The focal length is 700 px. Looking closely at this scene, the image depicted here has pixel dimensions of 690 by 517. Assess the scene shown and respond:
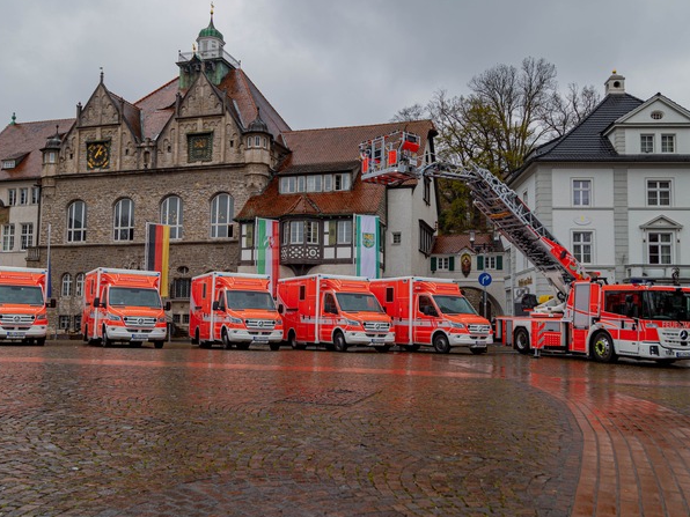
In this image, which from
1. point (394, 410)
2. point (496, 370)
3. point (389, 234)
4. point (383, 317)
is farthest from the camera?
point (389, 234)

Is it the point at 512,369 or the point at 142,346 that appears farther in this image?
the point at 142,346

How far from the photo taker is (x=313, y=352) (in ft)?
78.6

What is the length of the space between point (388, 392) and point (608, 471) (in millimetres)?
5421

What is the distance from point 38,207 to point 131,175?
8.82 m

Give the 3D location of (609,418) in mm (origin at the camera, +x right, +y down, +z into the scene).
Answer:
(3368, 2034, 8955)

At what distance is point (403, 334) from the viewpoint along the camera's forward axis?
26.2 metres

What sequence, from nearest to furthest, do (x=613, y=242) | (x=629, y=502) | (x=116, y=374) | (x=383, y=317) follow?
(x=629, y=502)
(x=116, y=374)
(x=383, y=317)
(x=613, y=242)

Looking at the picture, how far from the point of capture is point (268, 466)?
582cm

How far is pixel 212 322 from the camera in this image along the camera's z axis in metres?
26.6

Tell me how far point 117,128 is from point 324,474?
47.6 meters

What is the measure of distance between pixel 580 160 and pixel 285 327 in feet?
57.0

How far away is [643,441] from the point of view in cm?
735

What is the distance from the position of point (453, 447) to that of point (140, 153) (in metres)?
44.8

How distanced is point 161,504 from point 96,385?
7.38 metres

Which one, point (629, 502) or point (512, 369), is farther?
point (512, 369)

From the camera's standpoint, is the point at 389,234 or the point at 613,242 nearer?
the point at 613,242

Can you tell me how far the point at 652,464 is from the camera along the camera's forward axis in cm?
627

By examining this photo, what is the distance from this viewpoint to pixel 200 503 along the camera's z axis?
188 inches

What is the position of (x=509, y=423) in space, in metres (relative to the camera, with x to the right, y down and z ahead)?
(1.93, 1.94, 8.23)

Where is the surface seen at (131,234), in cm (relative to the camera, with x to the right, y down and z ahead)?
(-1457, -166, 4787)

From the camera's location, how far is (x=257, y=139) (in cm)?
4509

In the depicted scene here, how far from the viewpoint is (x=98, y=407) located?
897 cm
